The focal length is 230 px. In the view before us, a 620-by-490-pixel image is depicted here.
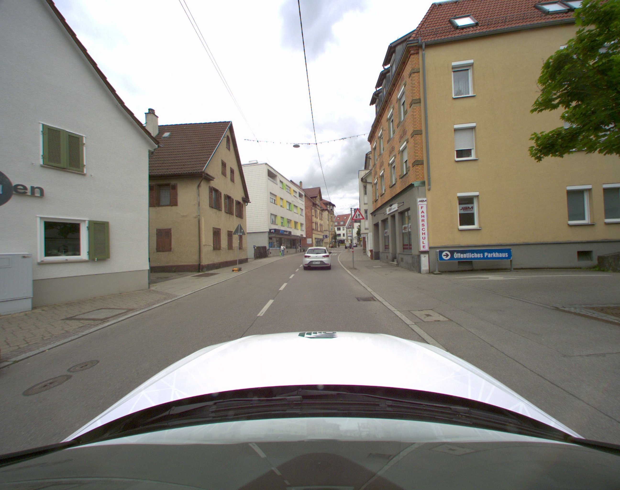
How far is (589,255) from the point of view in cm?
1028

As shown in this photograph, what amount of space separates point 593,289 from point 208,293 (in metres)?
11.0

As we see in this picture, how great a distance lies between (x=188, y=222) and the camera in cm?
1397

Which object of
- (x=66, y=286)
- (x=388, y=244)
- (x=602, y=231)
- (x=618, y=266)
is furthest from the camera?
(x=388, y=244)

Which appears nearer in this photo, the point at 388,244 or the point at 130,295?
the point at 130,295

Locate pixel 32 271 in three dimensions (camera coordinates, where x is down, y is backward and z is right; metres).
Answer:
(0.67, -5.75, -6.99)

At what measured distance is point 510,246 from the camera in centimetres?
1057

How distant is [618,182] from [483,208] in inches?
216

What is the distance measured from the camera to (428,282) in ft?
27.8

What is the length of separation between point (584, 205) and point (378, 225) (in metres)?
12.1

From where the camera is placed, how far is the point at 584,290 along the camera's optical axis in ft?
19.6

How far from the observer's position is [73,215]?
6770 millimetres

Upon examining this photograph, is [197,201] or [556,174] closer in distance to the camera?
[556,174]

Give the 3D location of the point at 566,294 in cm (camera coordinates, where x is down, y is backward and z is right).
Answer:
(122, -568, 617)

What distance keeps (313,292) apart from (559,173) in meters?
12.3

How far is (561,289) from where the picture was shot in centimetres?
611

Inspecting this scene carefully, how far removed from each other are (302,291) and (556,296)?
661 centimetres

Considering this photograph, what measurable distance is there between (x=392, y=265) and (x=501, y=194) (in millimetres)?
6460

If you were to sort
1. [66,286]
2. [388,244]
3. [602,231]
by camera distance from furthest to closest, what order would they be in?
[388,244]
[602,231]
[66,286]

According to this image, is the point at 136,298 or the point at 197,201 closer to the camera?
the point at 136,298

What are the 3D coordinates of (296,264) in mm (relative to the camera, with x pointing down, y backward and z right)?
(1665, -19065, -1467)

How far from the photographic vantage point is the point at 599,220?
10.1 meters

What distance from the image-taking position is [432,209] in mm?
11124
